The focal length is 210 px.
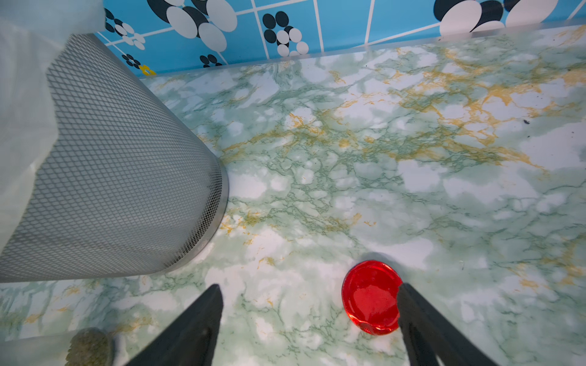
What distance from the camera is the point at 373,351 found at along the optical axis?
0.639ft

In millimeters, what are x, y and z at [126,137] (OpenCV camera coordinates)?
(-148, -32, 169)

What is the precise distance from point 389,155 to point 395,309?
0.547ft

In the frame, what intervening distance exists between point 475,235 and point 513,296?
2.18 inches

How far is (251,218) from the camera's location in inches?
11.00

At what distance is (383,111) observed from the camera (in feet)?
0.99

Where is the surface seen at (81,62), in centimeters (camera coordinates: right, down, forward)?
(-15.4, -7.5, 14.0)

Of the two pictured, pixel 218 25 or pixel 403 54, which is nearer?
pixel 403 54

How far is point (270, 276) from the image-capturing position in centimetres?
24.3

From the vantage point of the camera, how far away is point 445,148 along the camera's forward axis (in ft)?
0.85

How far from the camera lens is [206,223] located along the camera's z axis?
0.905 ft

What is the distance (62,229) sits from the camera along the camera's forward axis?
149 millimetres

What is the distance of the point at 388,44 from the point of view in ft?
1.16

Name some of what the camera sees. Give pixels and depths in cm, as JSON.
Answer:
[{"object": "red lid", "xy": [370, 297], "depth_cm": 20.0}]

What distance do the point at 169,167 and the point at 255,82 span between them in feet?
0.80

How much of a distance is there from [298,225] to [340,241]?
0.180 feet

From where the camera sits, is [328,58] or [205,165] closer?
[205,165]

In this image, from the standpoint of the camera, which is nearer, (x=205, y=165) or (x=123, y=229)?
(x=123, y=229)
